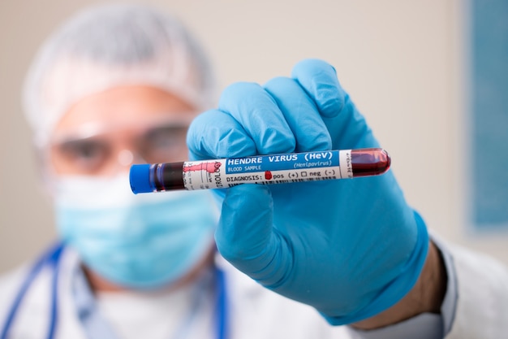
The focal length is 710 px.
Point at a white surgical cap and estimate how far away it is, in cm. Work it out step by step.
Location: (114, 62)
Edges: (26, 80), (198, 45)
Size in the image = √((198 - 26)² + (80 - 45)²) = 176 px
True size ≈ 18.1 cm
Distance = focal length × true size / size in the image = 710 × 18.1 / 176 = 73.0 cm
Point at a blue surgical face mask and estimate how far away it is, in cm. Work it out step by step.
Location: (135, 230)
Edges: (57, 214), (209, 245)
Size in the image = √((209 - 57)² + (245 - 214)²) = 155 px
True size ≈ 15.1 cm
Distance = focal length × true size / size in the image = 710 × 15.1 / 155 = 69.2 cm
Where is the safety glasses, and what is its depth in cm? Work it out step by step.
Location: (117, 147)
Edges: (50, 155), (185, 137)
Size in the image = √((185 - 50)² + (155 - 137)²) = 136 px
True size ≈ 13.5 cm
Distance = focal length × true size / size in the image = 710 × 13.5 / 136 = 70.5 cm
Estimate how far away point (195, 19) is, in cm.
94.2
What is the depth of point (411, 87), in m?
0.951
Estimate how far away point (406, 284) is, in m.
0.515
